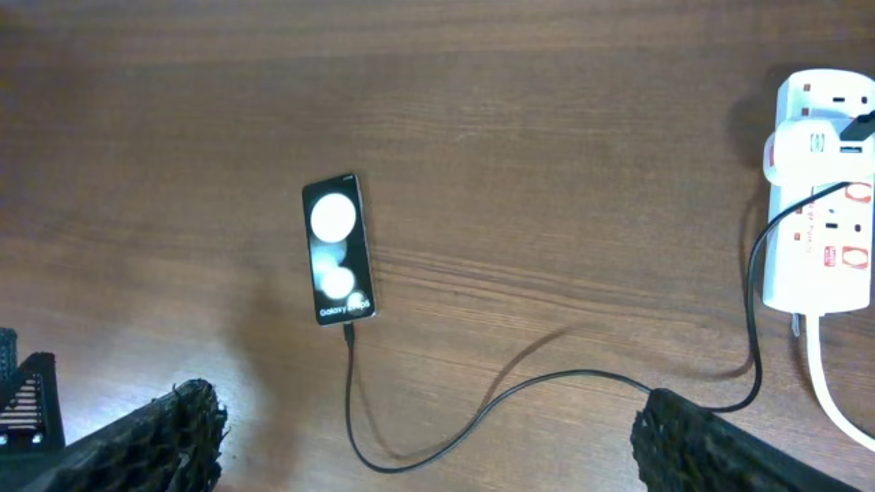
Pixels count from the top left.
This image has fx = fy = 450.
1. How big is the gap between the gripper tips and the short white power strip @ 818,253? Roughly is fine.
I estimate 40 cm.
2. how much distance between gripper fingers and the small black rectangular phone @ 345,299
Roughly is fine.
roughly 40 cm
